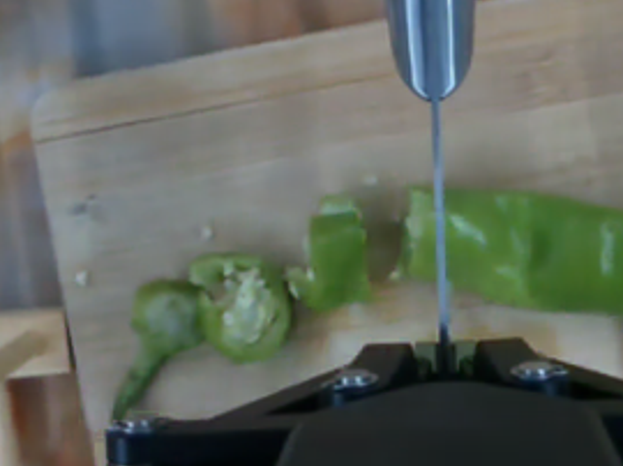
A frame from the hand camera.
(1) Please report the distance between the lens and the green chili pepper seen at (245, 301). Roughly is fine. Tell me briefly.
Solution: Depth: 34 cm.
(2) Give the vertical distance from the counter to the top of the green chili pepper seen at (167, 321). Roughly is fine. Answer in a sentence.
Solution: Its top is 3 cm up.
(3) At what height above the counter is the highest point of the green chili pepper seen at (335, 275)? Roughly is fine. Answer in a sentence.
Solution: Its top is 4 cm up.
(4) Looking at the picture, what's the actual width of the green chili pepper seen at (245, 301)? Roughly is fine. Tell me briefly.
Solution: Roughly 3 cm.
